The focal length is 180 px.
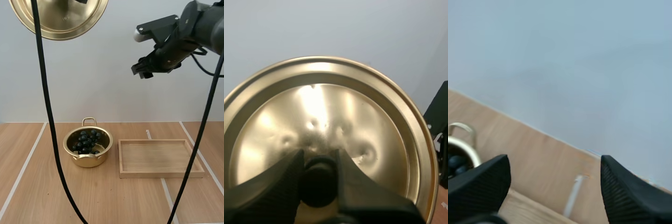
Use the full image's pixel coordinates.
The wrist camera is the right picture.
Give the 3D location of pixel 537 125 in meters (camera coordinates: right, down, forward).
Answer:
(-0.054, 0.034, 0.447)

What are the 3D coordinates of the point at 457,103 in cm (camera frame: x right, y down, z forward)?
(-26.0, -2.2, 47.9)

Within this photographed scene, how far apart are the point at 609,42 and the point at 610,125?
16.1 cm

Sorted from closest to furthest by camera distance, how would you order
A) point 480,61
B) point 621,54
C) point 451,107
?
point 621,54 < point 480,61 < point 451,107

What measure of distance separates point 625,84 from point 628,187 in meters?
0.199

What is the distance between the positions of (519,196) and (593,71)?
0.887 feet

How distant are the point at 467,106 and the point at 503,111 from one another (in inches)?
3.69

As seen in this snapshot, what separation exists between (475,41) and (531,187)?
0.977 feet

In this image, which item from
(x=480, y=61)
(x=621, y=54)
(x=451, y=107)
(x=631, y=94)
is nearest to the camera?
(x=621, y=54)

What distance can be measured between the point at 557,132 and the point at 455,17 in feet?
0.935

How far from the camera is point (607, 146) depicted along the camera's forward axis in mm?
381

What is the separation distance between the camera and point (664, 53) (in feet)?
0.633

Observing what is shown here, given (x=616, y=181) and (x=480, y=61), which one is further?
(x=480, y=61)

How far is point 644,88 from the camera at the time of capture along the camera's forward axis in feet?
0.779

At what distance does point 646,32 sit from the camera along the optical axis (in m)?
0.186

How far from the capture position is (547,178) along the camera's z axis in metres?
0.400

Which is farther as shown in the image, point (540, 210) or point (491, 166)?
point (540, 210)

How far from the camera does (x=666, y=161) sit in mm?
333

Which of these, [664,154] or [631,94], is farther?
[664,154]

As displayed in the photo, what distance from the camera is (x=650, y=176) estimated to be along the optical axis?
40.0cm

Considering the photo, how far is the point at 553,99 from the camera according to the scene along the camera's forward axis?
0.343m

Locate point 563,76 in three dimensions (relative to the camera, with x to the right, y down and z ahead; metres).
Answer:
(0.006, -0.056, 0.288)

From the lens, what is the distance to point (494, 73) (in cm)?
36.2
